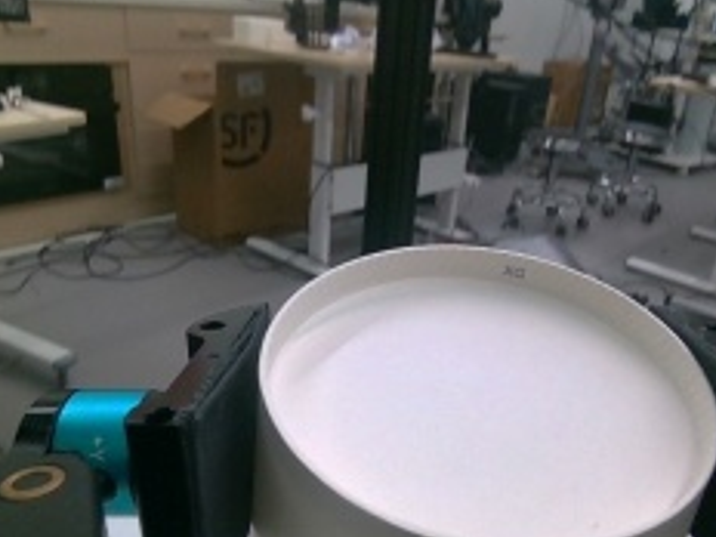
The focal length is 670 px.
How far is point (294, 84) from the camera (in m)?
2.451
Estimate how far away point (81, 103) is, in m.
2.410
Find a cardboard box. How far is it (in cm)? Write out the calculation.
Position in the image: (242, 131)
Edges: (229, 63), (229, 239)
Apparent size = 239 - 63 = 176 px
Real size ≈ 62.1 cm
Depth = focal length * real size / apparent size = 670 * 62.1 / 176 = 236.4 cm
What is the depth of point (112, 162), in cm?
257.0
